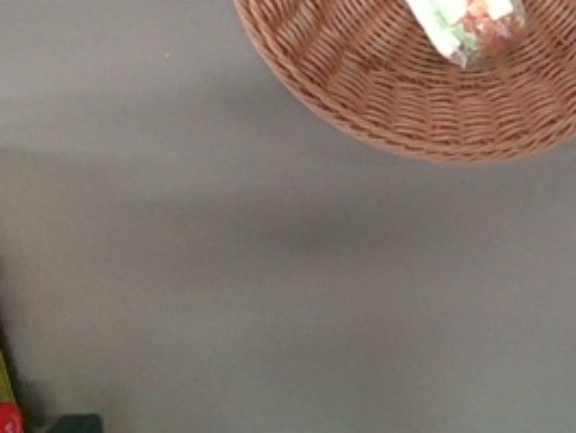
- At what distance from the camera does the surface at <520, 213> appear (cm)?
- Looks like 59.4 centimetres.
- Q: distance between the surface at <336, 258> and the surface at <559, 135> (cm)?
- They're about 19.8 centimetres apart.
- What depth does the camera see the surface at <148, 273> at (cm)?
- The depth is 66.5 centimetres.
